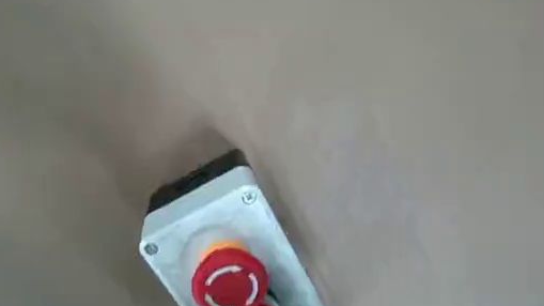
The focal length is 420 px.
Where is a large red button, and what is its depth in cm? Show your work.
Location: (229, 279)
Opposite edges: (195, 273), (267, 288)
Span in the image = √((267 − 195)² + (288 − 273)²) = 74 px
Actual span ≈ 3.8 cm
Depth = focal length × actual span ÷ span in the image = 420 × 3.8 ÷ 74 = 21.6 cm
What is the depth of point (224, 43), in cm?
24.4
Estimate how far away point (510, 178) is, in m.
0.300
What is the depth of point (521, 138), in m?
0.288
